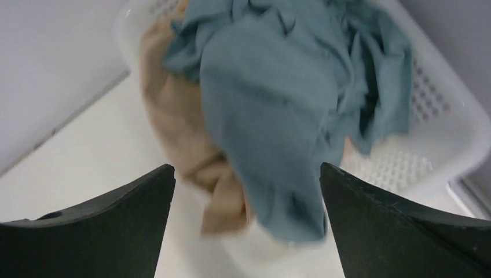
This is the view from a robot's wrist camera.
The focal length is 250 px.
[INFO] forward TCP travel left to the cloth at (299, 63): 12.5 centimeters
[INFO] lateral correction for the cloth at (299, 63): 4.9 centimeters to the right
